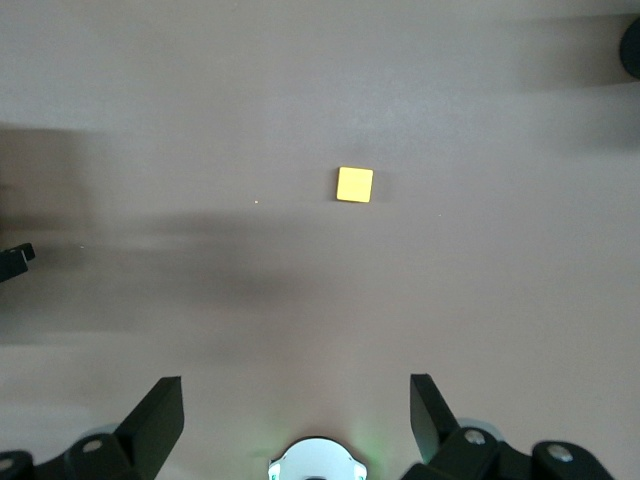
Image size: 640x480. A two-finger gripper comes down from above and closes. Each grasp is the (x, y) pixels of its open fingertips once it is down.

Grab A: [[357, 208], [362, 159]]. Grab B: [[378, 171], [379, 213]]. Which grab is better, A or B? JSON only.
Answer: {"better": "A", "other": "slips"}

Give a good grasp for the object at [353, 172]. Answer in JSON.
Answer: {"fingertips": [[331, 181], [375, 186]]}

